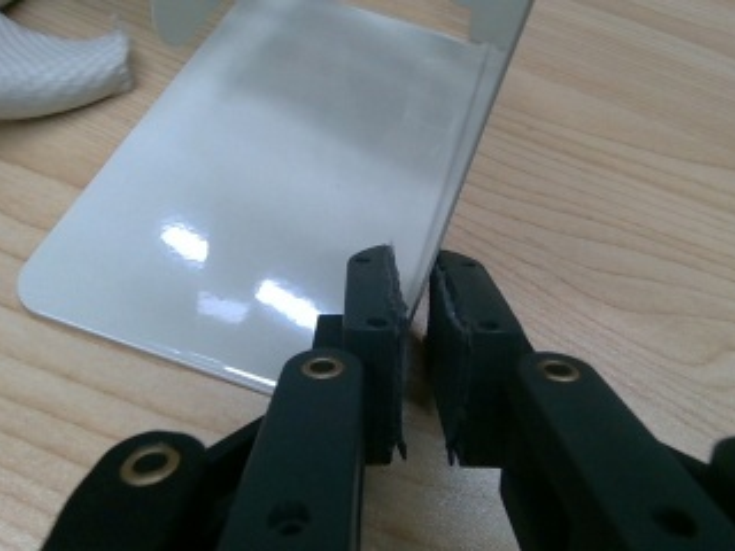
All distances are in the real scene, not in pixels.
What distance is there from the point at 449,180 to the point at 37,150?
0.11m

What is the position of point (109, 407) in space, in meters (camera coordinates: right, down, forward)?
(-0.053, 0.027, 0.101)

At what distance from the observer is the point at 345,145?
0.14 m

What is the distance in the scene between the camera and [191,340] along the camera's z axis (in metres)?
0.11

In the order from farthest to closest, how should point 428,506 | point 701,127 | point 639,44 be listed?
1. point 639,44
2. point 701,127
3. point 428,506

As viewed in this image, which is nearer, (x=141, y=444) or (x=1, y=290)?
(x=141, y=444)

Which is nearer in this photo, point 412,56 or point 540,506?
point 540,506

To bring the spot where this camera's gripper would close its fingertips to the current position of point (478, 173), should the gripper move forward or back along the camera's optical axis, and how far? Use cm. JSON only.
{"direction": "forward", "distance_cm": 2.9}

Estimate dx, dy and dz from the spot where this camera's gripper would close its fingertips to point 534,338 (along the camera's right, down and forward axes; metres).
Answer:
(0.030, 0.006, 0.004)

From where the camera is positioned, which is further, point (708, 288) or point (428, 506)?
point (708, 288)

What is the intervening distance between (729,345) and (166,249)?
0.455ft

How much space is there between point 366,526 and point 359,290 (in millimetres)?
45

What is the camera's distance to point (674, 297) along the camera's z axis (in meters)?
0.13

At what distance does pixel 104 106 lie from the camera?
0.14 m

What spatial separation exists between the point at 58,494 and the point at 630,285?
0.14 meters

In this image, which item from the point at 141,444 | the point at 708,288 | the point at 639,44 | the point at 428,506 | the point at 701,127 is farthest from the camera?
the point at 639,44

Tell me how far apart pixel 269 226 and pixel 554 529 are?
0.09m

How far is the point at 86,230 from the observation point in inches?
4.77

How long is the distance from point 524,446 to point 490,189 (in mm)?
86

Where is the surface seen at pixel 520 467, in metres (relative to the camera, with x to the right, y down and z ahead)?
(0.022, 0.027, 0.070)

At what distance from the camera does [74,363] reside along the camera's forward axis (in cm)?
10.5

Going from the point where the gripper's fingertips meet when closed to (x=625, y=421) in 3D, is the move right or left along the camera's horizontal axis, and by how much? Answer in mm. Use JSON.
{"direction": "right", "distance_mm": 22}

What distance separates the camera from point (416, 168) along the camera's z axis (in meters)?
0.14

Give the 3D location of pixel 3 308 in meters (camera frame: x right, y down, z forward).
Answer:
(-0.080, 0.007, 0.109)

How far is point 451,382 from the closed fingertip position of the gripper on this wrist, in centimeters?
3.3

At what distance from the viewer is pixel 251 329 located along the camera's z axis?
0.366 ft

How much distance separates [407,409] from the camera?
4.02 inches
